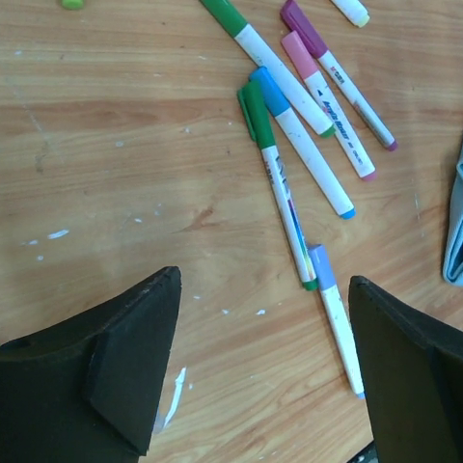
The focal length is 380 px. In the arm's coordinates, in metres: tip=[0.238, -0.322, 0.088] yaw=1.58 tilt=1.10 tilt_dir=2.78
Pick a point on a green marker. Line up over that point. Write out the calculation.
Green marker: at (250, 95)
Where the gripper would land: (184, 278)
Error right in the image ≈ 0.032 m
Error up in the image ≈ 0.112 m
Image right, in the arm's axes = (cos(yaw), sin(yaw)) = (cos(1.58), sin(1.58)) = (-0.009, 1.000)
Image up, in the arm's axes = (-sin(yaw), cos(yaw)) = (-1.000, -0.009)
Move = error right × image right + error up × image up = 0.032 × (-0.009, 1.000) + 0.112 × (-1.000, -0.009) = (-0.112, 0.031) m
Target = tip + move = (0.238, -0.322) + (-0.112, 0.031) = (0.126, -0.291) m
Length of the move = √((-0.112)² + 0.031²) = 0.116 m
Lined up to begin with (within 0.02 m)? 0.116 ≥ 0.02, so no
